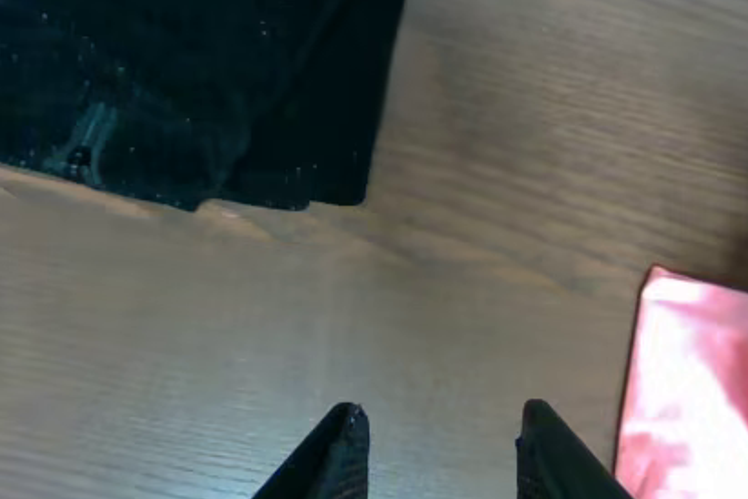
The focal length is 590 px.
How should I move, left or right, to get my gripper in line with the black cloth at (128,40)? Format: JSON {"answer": "left"}
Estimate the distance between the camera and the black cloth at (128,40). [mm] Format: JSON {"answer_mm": 286}
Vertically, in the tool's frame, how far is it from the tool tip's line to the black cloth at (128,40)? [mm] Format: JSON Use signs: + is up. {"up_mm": 25}
